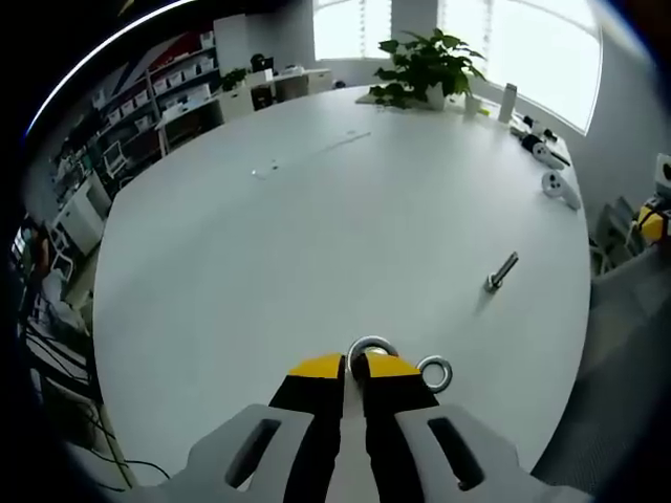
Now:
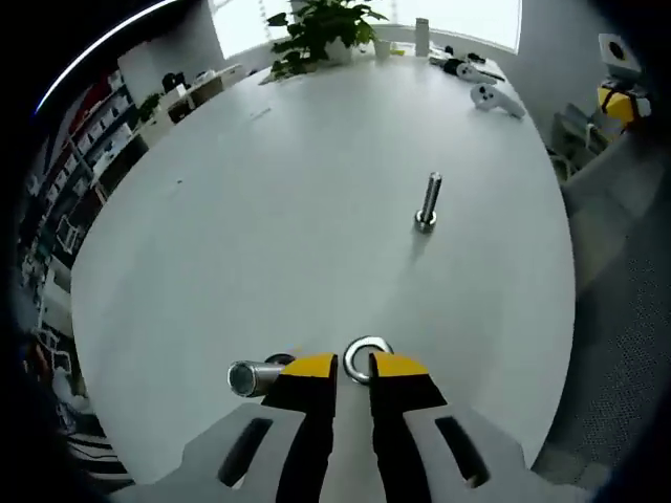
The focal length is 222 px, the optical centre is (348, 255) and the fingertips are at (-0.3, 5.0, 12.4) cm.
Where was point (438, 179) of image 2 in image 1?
[516, 257]
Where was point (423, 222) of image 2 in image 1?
[491, 283]
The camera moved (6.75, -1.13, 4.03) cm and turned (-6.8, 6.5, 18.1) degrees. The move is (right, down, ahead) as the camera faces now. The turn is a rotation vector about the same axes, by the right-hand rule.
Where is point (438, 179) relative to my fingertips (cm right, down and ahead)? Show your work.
Match in image 1: (516, 257)
Lens distortion: too large to triangulate
Depth by eye ≈ 14.3 cm
Right of the camera ≈ 6.4 cm
Down from the camera ≈ -5.4 cm
From the fingertips = (right, down, depth) - fingertips = (6.4, -5.4, 14.3) - (-0.3, 5.0, 12.4) = (6.7, -10.4, 1.9) cm
Would the fingertips close on that exact spot? no
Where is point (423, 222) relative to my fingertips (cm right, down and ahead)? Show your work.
Match in image 1: (491, 283)
Lens distortion: too large to triangulate
Depth by eye ≈ 18.3 cm
Right of the camera ≈ 6.4 cm
Down from the camera ≈ -2.8 cm
From the fingertips = (right, down, depth) - fingertips = (6.4, -2.8, 18.3) - (-0.3, 5.0, 12.4) = (6.7, -7.8, 5.9) cm
Would the fingertips close on that exact spot? no
